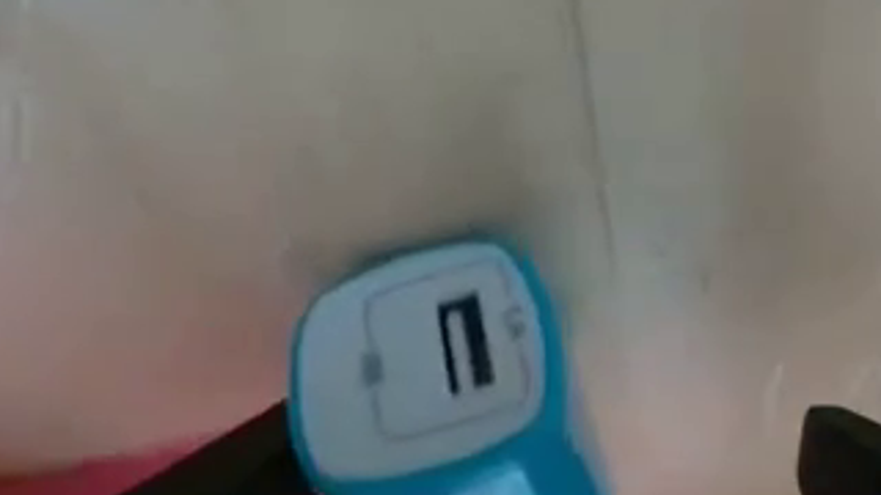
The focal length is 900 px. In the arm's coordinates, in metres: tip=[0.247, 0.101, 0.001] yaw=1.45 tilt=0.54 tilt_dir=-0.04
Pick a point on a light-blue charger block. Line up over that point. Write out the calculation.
Light-blue charger block: pixel (439, 422)
Where the gripper would land: (565, 439)
Error right in the image ~ -0.015 m
Error up in the image ~ 0.021 m
Image right, in the arm's axes = (cos(yaw), sin(yaw)) = (cos(1.45), sin(1.45)) = (0.121, 0.993)
Image up, in the arm's axes = (-sin(yaw), cos(yaw)) = (-0.993, 0.121)
Move = error right * image right + error up * image up = -0.015 * (0.121, 0.993) + 0.021 * (-0.993, 0.121) = (-0.023, -0.012) m
New position = tip + move = (0.247, 0.101) + (-0.023, -0.012) = (0.224, 0.089) m
Distance to move = sqrt((-0.023)**2 + (-0.012)**2) = 0.026 m
Lined up already (within 0.02 m)? 0.026 >= 0.02, so no
